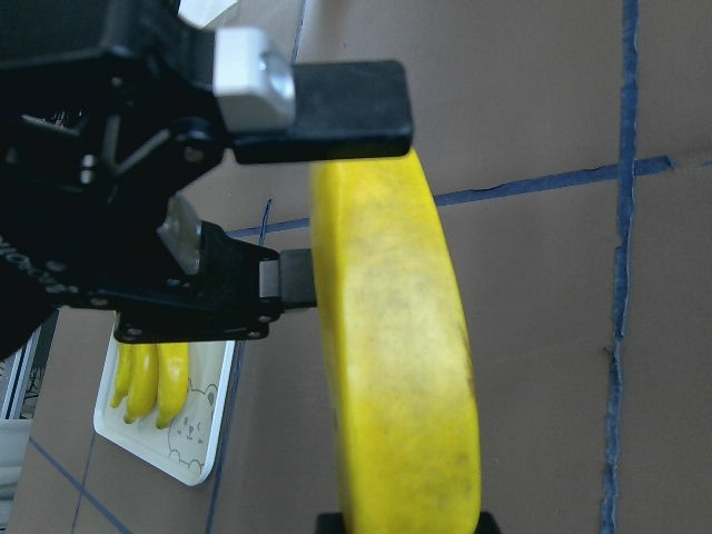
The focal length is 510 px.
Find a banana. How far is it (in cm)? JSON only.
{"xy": [394, 328], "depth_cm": 11.3}
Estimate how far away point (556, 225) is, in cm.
33.6
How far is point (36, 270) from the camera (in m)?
0.157
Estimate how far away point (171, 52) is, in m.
0.101
